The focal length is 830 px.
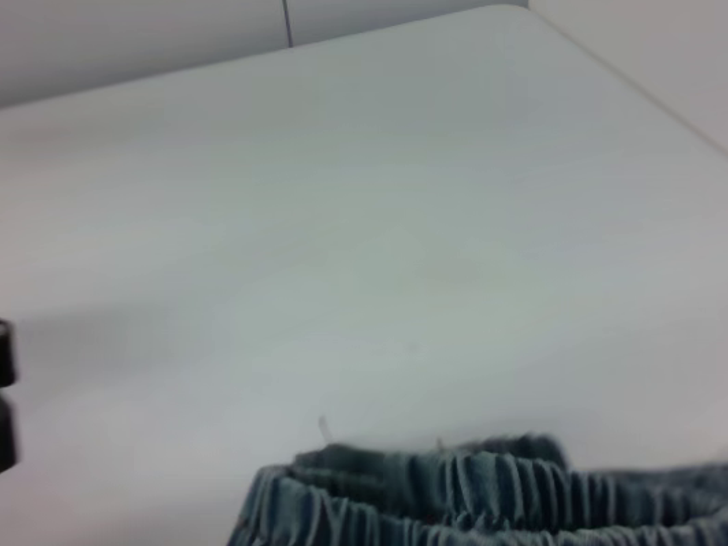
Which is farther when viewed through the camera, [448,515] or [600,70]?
[600,70]

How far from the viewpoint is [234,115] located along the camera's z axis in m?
0.582

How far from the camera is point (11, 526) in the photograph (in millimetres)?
330

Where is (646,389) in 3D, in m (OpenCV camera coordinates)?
(0.121, 0.050, 0.359)

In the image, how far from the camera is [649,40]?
0.608 metres

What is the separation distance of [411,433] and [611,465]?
8.0 cm

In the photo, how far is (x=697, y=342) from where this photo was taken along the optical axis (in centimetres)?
37.7

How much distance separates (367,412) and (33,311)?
0.635 ft

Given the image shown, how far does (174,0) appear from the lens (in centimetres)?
60.8

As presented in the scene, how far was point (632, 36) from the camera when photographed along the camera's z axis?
61.7 centimetres

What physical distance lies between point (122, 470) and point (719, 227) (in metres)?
0.318

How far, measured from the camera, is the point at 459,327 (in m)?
0.397

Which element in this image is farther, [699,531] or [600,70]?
[600,70]

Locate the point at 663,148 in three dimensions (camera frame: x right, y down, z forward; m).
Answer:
(0.178, -0.074, 0.501)

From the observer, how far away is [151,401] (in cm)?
37.7

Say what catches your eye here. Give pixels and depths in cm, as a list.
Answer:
- waist [476, 507]: 30.7 cm

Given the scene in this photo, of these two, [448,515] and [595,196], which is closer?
[448,515]

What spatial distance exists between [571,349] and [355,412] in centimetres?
10.3
